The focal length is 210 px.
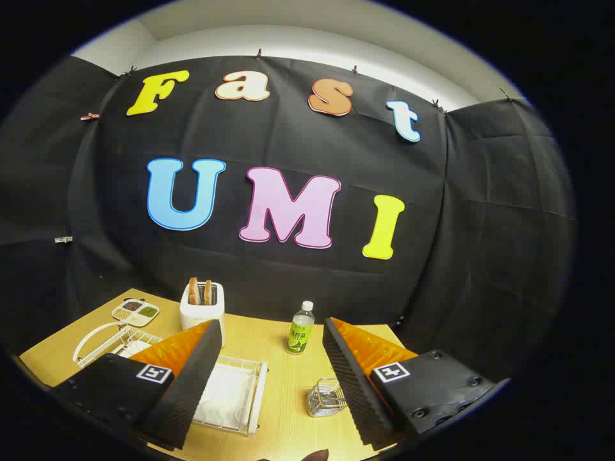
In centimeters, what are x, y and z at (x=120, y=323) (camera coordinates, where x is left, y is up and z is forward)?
(57.3, -33.5, 39.5)

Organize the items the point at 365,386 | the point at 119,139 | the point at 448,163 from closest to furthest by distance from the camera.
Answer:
1. the point at 365,386
2. the point at 119,139
3. the point at 448,163

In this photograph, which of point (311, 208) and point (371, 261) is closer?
point (311, 208)

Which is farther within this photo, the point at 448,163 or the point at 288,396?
the point at 448,163

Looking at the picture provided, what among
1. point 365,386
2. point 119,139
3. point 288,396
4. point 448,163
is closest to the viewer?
point 365,386

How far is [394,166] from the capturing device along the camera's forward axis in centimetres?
84.2

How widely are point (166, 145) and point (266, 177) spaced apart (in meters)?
0.446

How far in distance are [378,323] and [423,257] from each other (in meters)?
0.445

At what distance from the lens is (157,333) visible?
1.457 ft

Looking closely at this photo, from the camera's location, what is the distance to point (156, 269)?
687 millimetres

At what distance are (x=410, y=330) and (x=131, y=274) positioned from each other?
1446mm

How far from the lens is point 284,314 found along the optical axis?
0.816m

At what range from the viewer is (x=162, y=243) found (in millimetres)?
680

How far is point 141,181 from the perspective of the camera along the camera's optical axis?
626 millimetres

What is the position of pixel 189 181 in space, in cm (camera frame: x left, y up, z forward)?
(43.0, 21.7, 67.6)

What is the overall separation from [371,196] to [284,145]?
16.42 inches

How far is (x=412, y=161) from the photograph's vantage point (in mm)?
860

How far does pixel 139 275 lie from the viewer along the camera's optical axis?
0.674 m

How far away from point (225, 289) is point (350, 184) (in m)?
0.689

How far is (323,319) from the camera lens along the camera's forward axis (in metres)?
0.855

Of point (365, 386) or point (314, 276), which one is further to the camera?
point (314, 276)

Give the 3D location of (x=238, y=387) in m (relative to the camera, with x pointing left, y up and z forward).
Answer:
(0.142, -0.420, 0.334)

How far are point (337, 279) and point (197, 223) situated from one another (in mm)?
609
